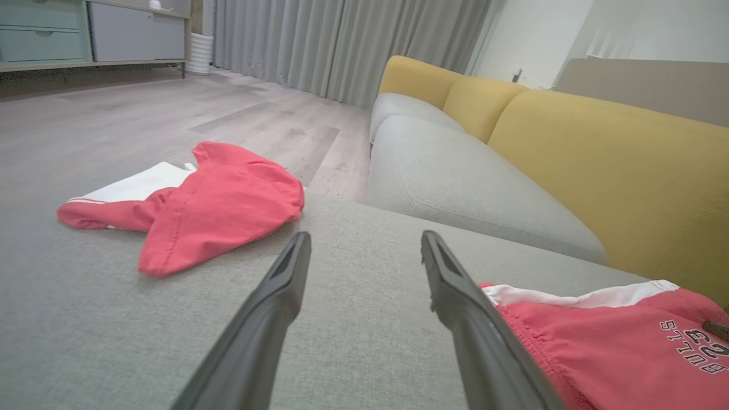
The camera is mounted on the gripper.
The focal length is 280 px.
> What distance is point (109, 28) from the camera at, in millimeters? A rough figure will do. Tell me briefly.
About 1570 millimeters from the camera.
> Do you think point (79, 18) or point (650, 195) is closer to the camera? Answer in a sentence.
Point (650, 195) is closer.
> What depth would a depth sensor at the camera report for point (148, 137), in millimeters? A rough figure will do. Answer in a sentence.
It's about 1278 millimeters away.
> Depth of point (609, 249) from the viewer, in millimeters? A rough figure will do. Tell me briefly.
707 millimeters, roughly.
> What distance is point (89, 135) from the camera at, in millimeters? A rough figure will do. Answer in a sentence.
Point (89, 135) sits about 1151 millimeters away.
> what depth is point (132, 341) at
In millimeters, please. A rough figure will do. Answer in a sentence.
I'd estimate 175 millimeters.
